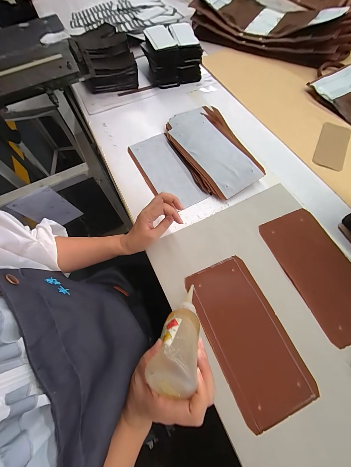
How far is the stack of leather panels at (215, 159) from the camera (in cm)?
50.3
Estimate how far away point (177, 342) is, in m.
0.251
